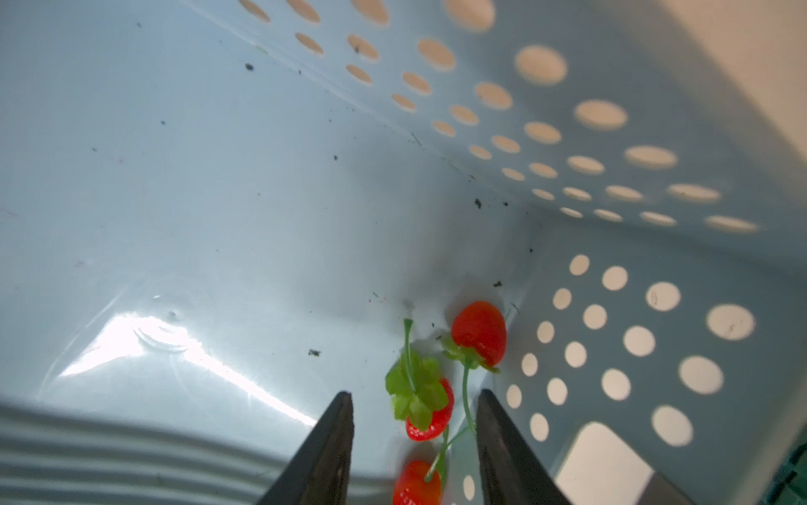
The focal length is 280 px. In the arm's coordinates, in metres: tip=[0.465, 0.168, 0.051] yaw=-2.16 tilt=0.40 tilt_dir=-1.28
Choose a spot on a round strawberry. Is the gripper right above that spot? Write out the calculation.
Round strawberry: at (478, 332)
Where the gripper would land: (386, 357)
Gap right in the picture ≈ 0.041 m
Gap up in the picture ≈ 0.011 m
Picture right, in the arm's axes = (cos(yaw), sin(yaw)) = (cos(-2.16), sin(-2.16)) = (-0.556, -0.831)
Picture up, in the arm's axes = (-sin(yaw), cos(yaw)) = (0.831, -0.556)
Move = gap right * picture right + gap up * picture up = 0.041 * (-0.556, -0.831) + 0.011 * (0.831, -0.556) = (-0.014, -0.040) m
Goal = tip + move = (0.465, 0.168) + (-0.014, -0.040) = (0.451, 0.128) m
Length of the move = sqrt((-0.014)^2 + (-0.040)^2) = 0.042 m
Lined up (within 0.02 m)? 0.042 >= 0.02, so no
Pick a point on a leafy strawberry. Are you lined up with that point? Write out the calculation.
Leafy strawberry: at (426, 414)
Where the gripper would land: (386, 357)
Gap right in the picture ≈ 0.014 m
Gap up in the picture ≈ -0.017 m
Picture right, in the arm's axes = (cos(yaw), sin(yaw)) = (cos(-2.16), sin(-2.16)) = (-0.556, -0.831)
Picture up, in the arm's axes = (-sin(yaw), cos(yaw)) = (0.831, -0.556)
Move = gap right * picture right + gap up * picture up = 0.014 * (-0.556, -0.831) + (-0.017) * (0.831, -0.556) = (-0.022, -0.002) m
Goal = tip + move = (0.465, 0.168) + (-0.022, -0.002) = (0.443, 0.166) m
Length of the move = sqrt((-0.022)^2 + (-0.002)^2) = 0.022 m
Lined up (within 0.02 m)? 0.022 >= 0.02, so no
